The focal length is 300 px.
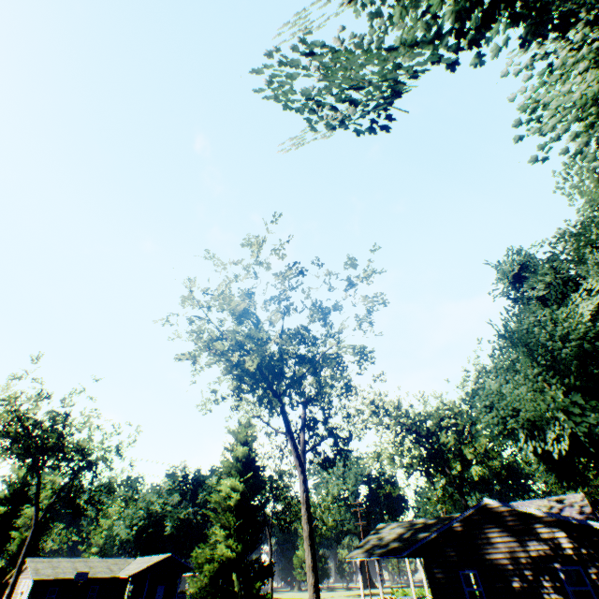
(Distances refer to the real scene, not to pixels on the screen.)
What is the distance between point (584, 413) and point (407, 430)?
24156 mm

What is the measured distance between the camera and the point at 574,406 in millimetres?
21953

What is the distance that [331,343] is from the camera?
2447 centimetres

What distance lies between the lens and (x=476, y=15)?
27.9ft

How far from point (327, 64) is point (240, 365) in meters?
18.0

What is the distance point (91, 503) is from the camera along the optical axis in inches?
1346

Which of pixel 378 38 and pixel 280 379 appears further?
pixel 280 379

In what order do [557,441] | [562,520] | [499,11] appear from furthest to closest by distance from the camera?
[557,441] → [562,520] → [499,11]

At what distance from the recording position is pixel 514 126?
11.2 meters

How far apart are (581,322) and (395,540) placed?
19306 mm

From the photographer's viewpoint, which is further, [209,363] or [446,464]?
[446,464]

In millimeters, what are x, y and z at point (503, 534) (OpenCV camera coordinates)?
(11672, 13496, 17172)

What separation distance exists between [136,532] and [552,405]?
72.3 metres

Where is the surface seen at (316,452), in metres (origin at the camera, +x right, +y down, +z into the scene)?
(1.25, 11.07, 21.67)

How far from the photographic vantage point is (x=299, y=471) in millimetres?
18609

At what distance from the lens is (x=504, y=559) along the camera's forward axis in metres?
16.7

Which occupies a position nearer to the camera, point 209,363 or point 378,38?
point 378,38

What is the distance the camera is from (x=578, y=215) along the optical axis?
21406 mm

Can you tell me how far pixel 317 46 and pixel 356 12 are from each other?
71.4 inches

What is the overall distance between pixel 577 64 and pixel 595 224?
1381cm

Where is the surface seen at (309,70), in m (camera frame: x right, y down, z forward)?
(0.28, -6.53, 8.55)

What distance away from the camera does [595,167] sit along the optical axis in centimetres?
2038

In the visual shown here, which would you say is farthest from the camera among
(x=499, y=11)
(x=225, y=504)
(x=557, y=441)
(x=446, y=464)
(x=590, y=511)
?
(x=590, y=511)
